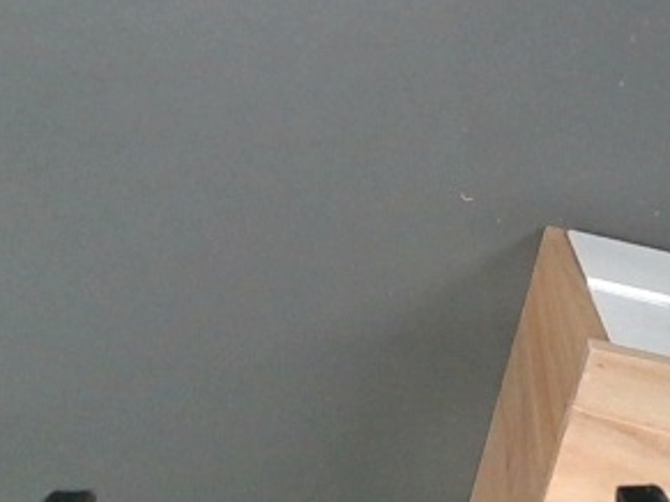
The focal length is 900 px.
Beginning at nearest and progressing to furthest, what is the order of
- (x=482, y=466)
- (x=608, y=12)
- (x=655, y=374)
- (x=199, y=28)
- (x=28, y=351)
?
1. (x=655, y=374)
2. (x=608, y=12)
3. (x=199, y=28)
4. (x=482, y=466)
5. (x=28, y=351)

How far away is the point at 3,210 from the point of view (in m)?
0.636

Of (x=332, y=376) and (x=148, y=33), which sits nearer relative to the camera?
(x=148, y=33)

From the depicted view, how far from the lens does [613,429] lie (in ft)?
1.308

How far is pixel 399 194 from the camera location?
59.5 cm

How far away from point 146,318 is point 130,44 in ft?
0.622

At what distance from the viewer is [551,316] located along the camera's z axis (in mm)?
495

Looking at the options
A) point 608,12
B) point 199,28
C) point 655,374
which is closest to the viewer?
point 655,374

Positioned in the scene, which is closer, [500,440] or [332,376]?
[500,440]

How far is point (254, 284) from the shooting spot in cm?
62.6

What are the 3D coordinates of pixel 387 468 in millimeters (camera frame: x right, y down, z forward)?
(40, 157, 652)

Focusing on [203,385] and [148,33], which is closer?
[148,33]

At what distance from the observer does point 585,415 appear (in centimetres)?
39.9

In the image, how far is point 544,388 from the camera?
1.540 feet

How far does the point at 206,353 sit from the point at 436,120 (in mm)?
231

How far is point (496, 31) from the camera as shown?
0.557 m

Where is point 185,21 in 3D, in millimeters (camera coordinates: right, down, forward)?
(-96, -149, 582)

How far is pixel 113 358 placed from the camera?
0.656 meters

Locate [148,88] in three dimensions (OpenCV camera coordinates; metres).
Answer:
(-0.122, -0.107, 0.597)

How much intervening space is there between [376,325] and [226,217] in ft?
0.415

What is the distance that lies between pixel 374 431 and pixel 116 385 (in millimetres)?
188

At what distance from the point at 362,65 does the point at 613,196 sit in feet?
0.611

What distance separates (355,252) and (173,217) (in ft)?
0.414
